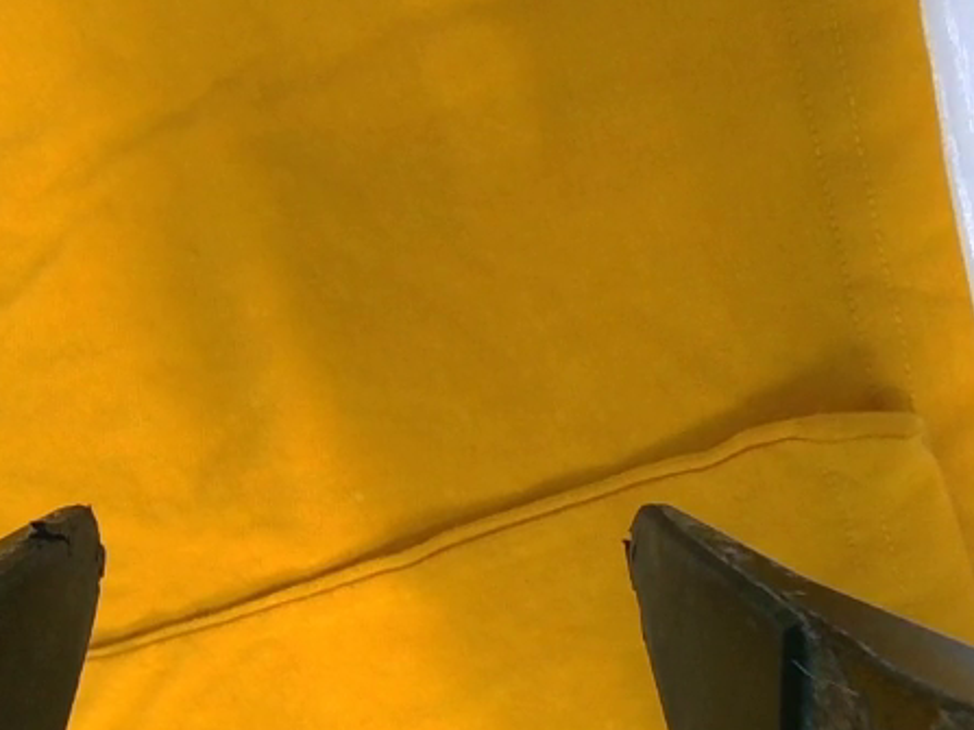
Are the gripper fingertips closer than 20 centimetres to the mustard shirt near 199,205? Yes or no?
=> yes
